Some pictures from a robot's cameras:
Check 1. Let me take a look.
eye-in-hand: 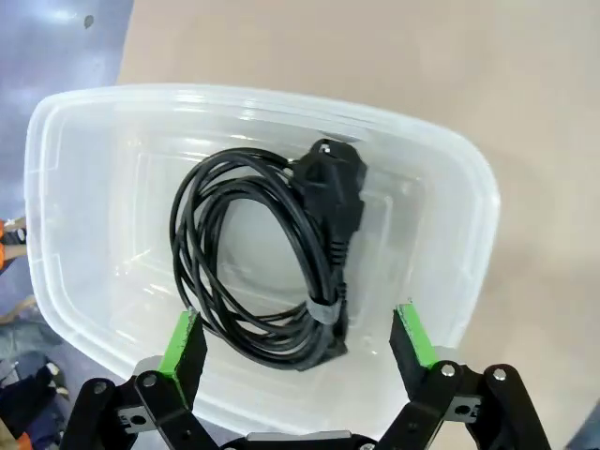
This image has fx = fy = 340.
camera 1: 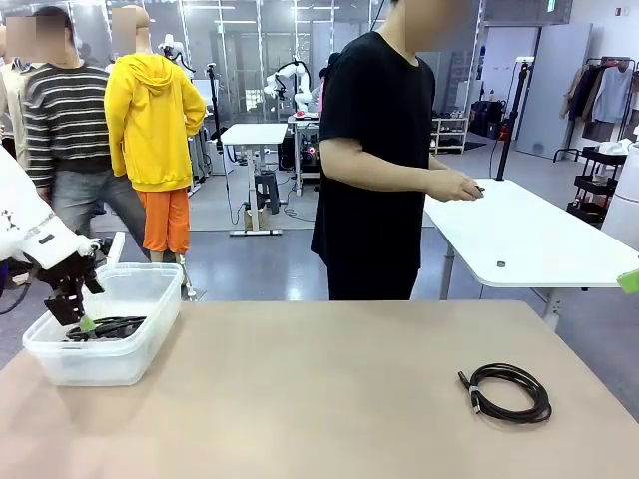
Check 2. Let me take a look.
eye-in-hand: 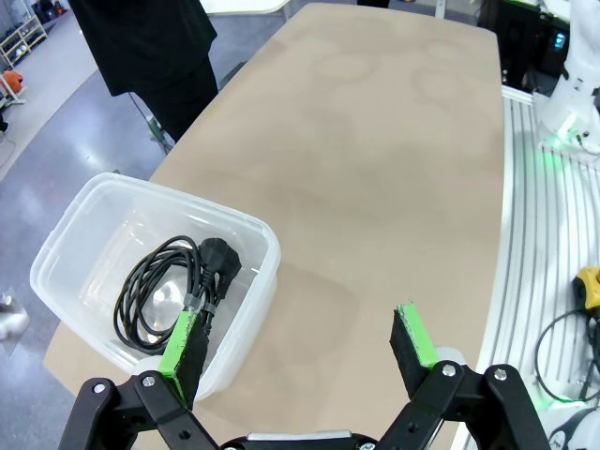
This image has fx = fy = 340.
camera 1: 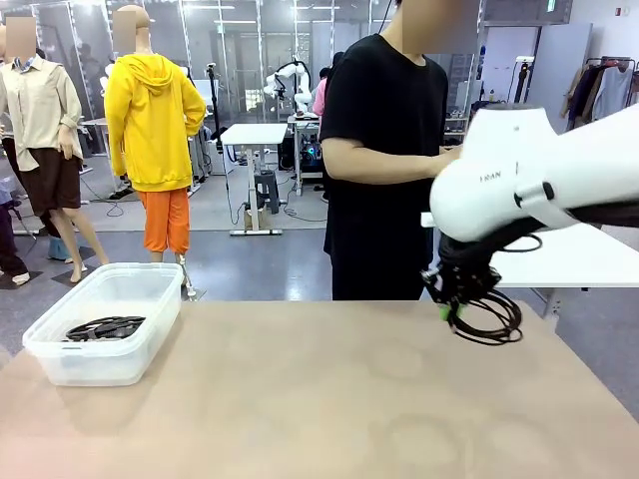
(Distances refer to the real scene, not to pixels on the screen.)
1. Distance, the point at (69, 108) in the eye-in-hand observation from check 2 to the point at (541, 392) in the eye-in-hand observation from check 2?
~3.597 m
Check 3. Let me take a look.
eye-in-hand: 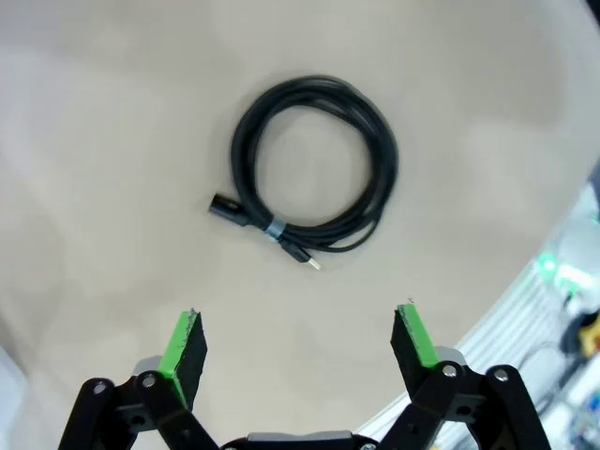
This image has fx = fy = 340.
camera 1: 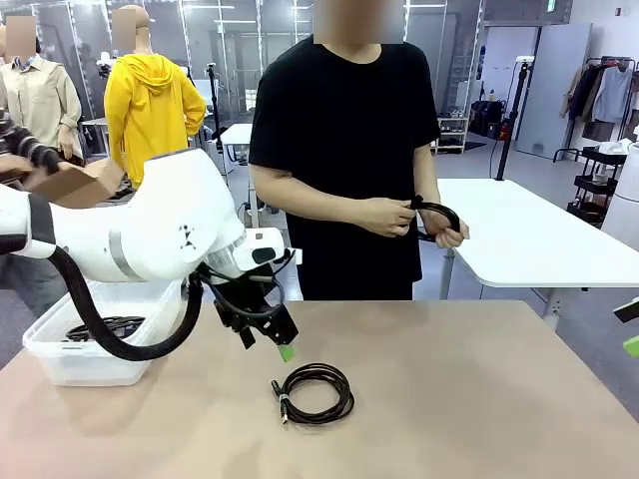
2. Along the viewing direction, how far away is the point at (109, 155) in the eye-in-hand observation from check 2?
~2.042 m
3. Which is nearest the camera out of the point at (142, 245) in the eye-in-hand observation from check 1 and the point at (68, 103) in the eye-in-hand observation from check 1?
the point at (68, 103) in the eye-in-hand observation from check 1
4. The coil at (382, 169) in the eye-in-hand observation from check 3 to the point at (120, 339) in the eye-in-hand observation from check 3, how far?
~0.269 m
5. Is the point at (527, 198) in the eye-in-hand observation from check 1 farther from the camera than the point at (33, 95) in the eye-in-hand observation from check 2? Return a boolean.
false
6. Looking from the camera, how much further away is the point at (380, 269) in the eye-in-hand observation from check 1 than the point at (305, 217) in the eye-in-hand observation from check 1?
~0.088 m
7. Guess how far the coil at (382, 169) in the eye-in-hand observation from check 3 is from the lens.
~0.270 m
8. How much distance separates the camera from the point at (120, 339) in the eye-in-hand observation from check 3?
~0.261 m
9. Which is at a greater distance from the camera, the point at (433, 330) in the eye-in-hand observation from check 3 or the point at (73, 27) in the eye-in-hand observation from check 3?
the point at (433, 330) in the eye-in-hand observation from check 3
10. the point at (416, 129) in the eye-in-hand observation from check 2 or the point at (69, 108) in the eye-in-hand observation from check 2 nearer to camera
the point at (416, 129) in the eye-in-hand observation from check 2
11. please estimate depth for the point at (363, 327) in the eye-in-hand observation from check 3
~0.305 m
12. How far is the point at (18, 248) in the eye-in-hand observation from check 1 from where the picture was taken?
~1.520 m
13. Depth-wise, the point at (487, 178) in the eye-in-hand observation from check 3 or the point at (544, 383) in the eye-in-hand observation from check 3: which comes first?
the point at (487, 178) in the eye-in-hand observation from check 3
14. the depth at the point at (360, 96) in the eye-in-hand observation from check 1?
~0.249 m
